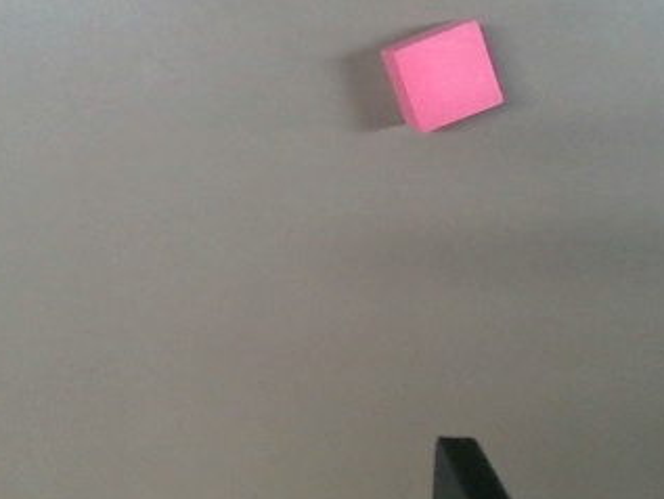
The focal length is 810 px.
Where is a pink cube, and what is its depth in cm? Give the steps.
Pixel: (443, 76)
Edge pixels: (397, 92), (488, 60)
Size in the image = sqrt((488 - 397)^2 + (92 - 60)^2) = 96 px
True size: about 6.3 cm
Distance from the camera = focal length * true size / size in the image = 810 * 6.3 / 96 = 53.2 cm
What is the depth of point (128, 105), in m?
0.61
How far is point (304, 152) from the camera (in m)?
0.61
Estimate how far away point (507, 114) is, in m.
0.60
